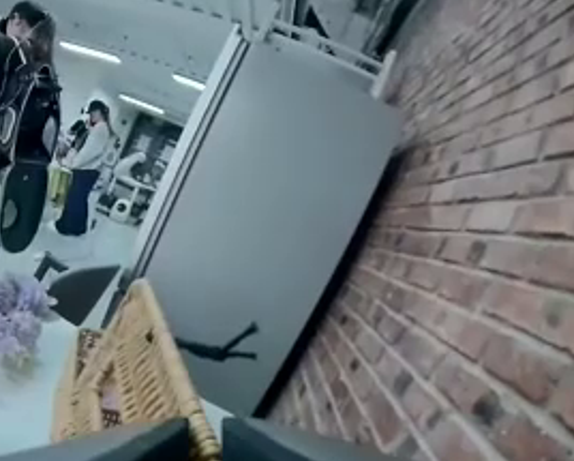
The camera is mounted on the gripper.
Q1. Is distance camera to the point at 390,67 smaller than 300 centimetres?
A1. Yes

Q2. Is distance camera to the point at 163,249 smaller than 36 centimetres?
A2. No

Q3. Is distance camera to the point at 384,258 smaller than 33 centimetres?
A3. No

